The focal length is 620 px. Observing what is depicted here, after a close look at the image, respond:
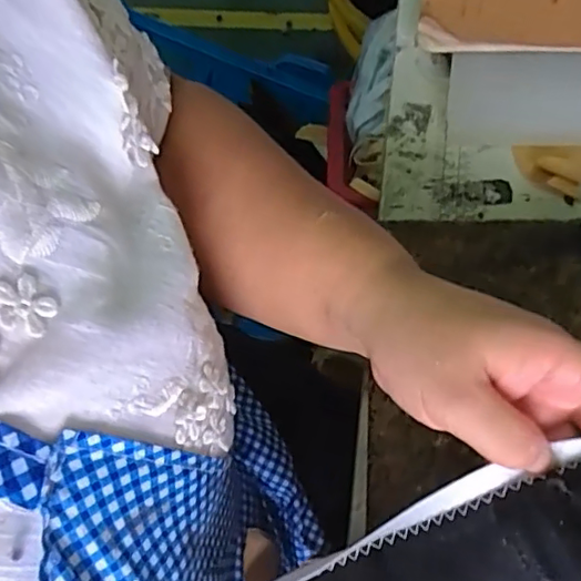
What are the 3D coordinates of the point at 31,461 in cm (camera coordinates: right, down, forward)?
(-7.5, 5.3, 19.0)

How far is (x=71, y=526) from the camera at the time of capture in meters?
0.199

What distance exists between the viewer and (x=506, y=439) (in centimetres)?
21.3

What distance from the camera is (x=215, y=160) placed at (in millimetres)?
321

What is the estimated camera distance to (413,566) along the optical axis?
0.241m

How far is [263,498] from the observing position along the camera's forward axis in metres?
0.398

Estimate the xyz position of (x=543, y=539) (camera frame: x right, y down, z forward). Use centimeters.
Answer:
(9.8, 9.7, 21.9)

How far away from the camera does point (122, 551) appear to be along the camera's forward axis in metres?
0.212

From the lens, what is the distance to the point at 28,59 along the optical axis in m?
0.224

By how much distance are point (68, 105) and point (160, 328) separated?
0.081 m

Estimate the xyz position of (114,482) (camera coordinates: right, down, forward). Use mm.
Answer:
(-57, 67, 211)

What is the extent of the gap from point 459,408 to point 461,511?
5.5cm

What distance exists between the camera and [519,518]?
22.7cm

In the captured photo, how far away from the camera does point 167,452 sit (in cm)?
22.8

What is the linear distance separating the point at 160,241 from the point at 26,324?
0.068 meters
